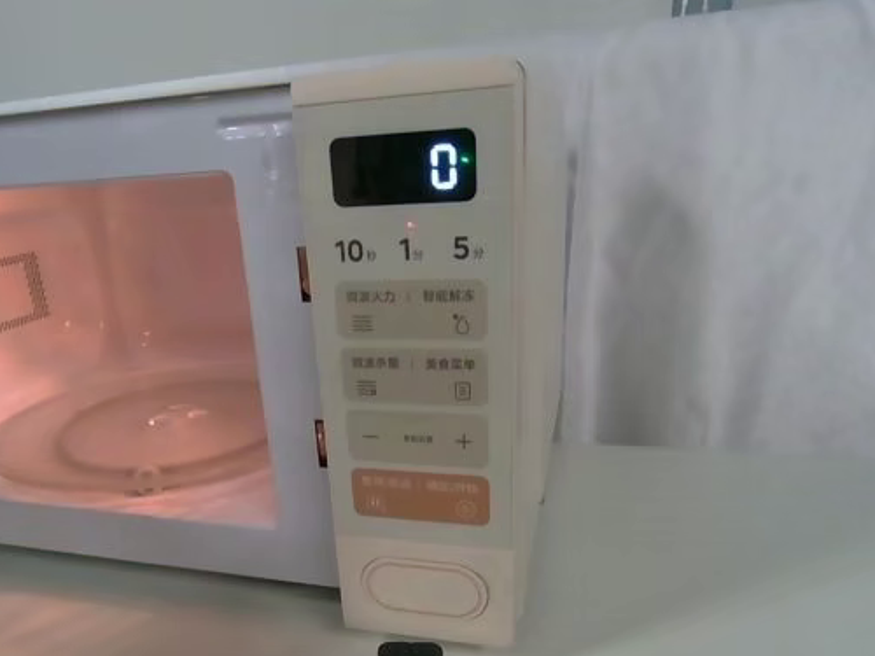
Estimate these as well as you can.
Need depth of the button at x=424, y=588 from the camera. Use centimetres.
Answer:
roughly 30.8 cm
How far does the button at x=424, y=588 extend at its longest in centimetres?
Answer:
roughly 5.7 cm
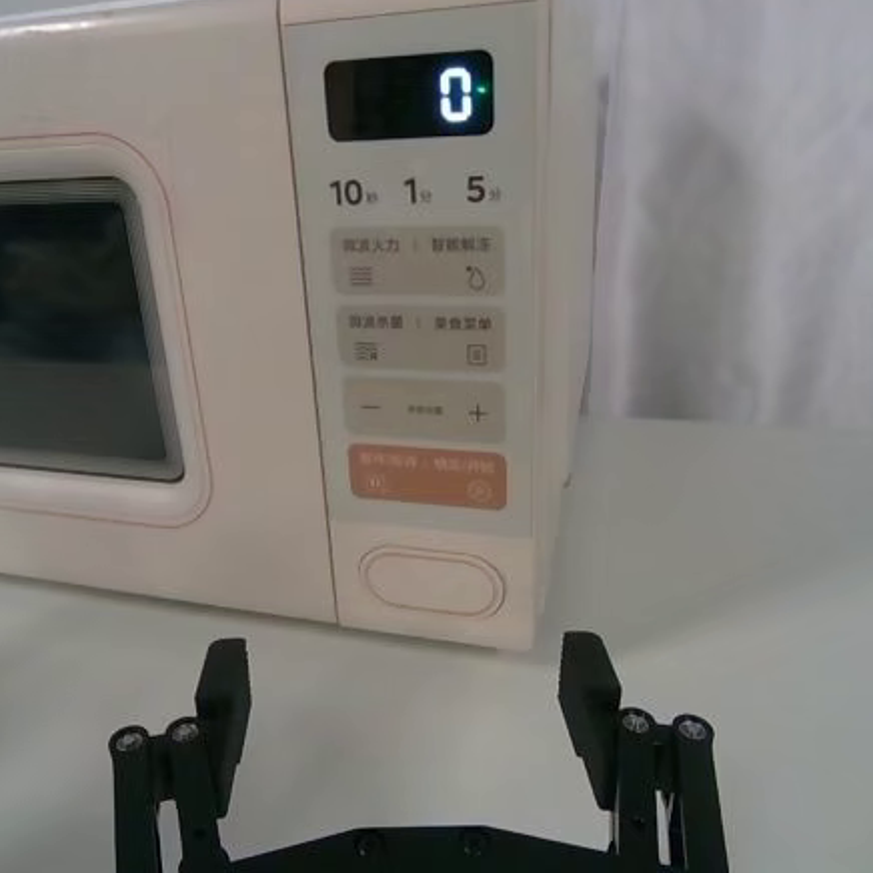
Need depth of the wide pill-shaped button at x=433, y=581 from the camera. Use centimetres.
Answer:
roughly 30.6 cm
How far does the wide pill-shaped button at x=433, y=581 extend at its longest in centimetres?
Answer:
roughly 5.7 cm
